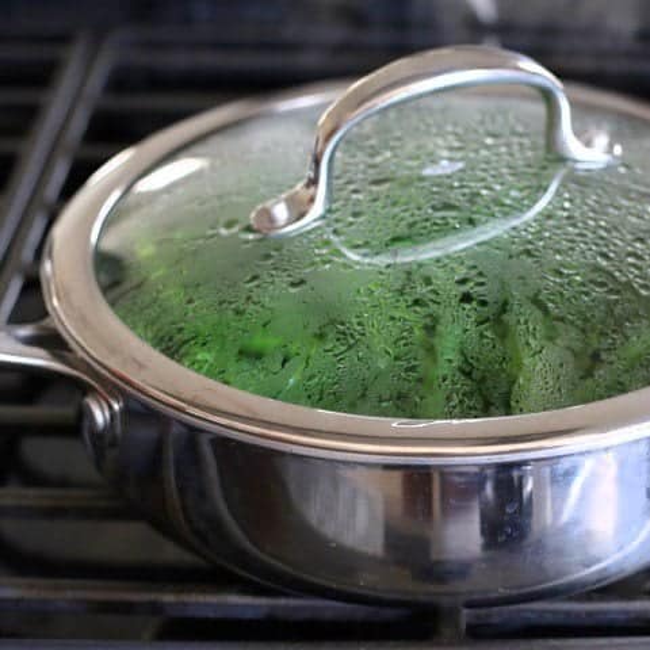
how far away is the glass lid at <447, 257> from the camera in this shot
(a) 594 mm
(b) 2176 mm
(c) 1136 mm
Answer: (a)
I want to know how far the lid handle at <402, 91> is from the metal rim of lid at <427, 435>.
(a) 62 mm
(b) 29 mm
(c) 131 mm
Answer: (c)
